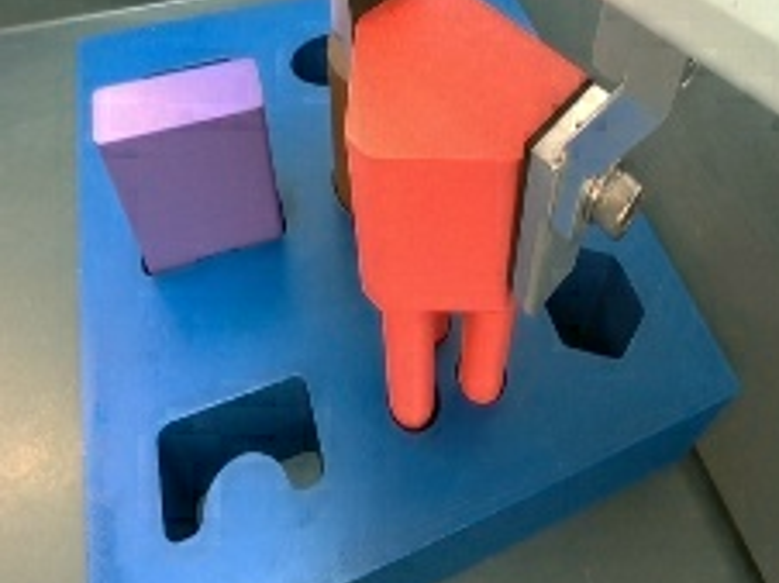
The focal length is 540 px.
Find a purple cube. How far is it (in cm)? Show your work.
Location: (184, 153)
Edges: (115, 183), (266, 149)
Size in pixels = √((266 - 115)² + (183 - 149)²) = 155 px
Actual size ≈ 5.0 cm
Distance = focal length × actual size / size in pixels = 540 × 5.0 / 155 = 17.4 cm
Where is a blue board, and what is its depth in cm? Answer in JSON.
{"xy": [211, 564], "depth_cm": 16.3}
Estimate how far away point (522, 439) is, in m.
0.190
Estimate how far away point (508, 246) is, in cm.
12.6
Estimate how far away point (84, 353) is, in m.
0.190
